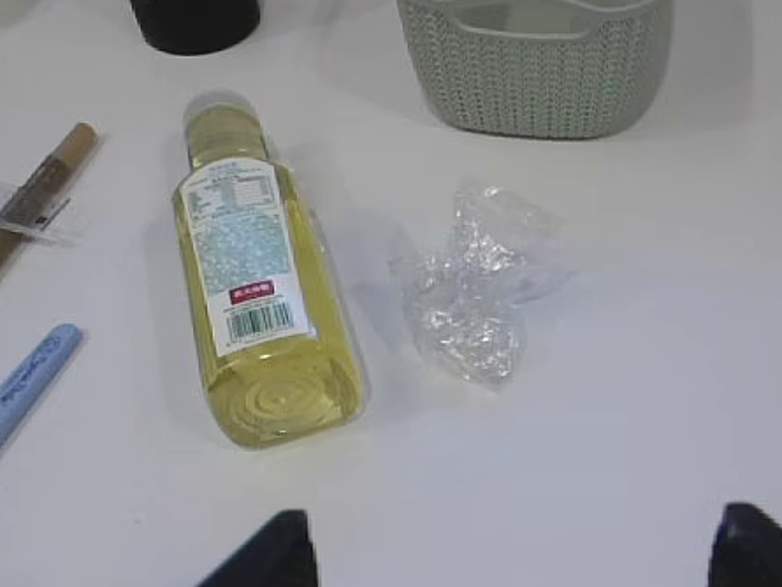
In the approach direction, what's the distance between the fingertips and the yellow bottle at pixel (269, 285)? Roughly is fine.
about 24 cm
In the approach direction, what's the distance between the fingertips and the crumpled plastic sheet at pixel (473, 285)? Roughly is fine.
about 31 cm
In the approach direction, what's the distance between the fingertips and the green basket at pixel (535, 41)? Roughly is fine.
about 37 cm
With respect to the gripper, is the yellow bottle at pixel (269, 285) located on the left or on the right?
left
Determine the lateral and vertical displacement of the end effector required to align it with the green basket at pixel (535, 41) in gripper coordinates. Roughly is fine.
2 cm to the right, 3 cm up
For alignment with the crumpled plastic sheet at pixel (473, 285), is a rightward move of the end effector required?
no
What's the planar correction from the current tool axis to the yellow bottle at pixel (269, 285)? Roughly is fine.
10 cm to the left, 5 cm down
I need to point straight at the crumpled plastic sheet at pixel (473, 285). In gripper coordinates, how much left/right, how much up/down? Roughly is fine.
1 cm to the left, 8 cm down
